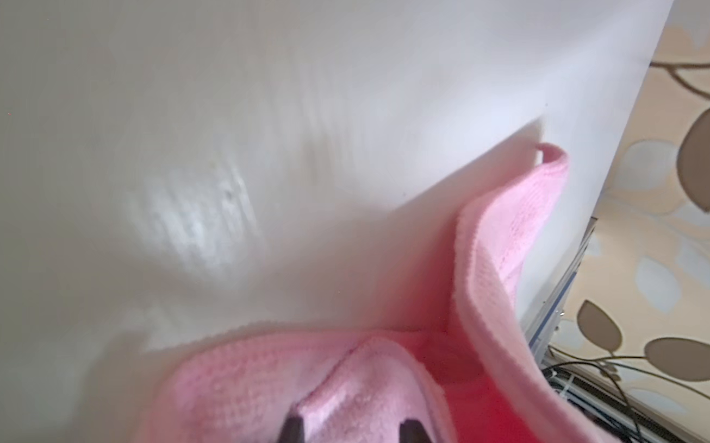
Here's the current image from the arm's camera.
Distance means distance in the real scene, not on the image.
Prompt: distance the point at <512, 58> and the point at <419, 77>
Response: Approx. 47 mm.

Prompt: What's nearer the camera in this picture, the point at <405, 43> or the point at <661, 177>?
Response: The point at <405, 43>.

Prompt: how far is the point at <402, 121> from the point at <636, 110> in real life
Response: Approx. 452 mm.

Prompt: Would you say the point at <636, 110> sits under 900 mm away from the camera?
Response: Yes.

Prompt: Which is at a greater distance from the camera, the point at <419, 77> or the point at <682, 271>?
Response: The point at <682, 271>.

